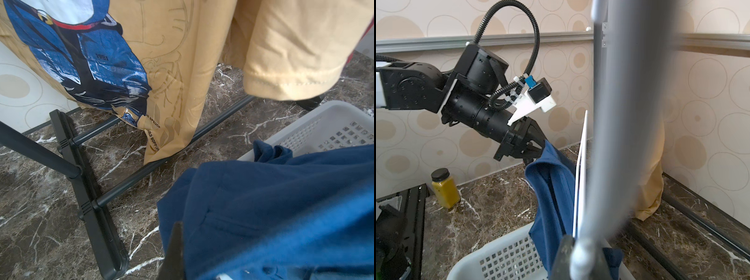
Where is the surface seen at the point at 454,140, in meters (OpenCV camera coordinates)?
(-0.365, -0.004, 0.744)

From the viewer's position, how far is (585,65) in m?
0.87

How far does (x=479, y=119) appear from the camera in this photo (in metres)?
0.37

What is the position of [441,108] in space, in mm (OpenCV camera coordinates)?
(-195, -49, 352)

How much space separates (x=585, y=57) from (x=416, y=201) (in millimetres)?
755

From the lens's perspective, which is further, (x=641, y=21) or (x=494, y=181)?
(x=494, y=181)

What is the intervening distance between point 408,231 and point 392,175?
205mm

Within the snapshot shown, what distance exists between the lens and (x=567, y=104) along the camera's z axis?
2.948 ft

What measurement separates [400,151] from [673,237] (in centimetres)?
81.5

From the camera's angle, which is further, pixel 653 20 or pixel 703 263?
pixel 703 263

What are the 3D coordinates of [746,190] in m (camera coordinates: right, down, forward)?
(0.489, 0.124, 0.521)

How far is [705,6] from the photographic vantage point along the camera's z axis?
47.9cm

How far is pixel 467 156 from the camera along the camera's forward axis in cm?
78.7

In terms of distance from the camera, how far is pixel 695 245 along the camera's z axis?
0.49 meters

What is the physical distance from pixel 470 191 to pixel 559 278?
28.07 inches

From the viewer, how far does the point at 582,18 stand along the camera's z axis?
2.560 feet

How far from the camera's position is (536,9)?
2.279ft

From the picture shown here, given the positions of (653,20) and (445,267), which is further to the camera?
(445,267)

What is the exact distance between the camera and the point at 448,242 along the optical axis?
56.2 cm

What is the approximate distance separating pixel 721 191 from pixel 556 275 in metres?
0.70

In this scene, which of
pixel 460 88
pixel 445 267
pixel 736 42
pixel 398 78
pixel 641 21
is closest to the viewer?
pixel 641 21

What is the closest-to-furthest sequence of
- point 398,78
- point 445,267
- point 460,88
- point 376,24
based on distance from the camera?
1. point 398,78
2. point 460,88
3. point 445,267
4. point 376,24
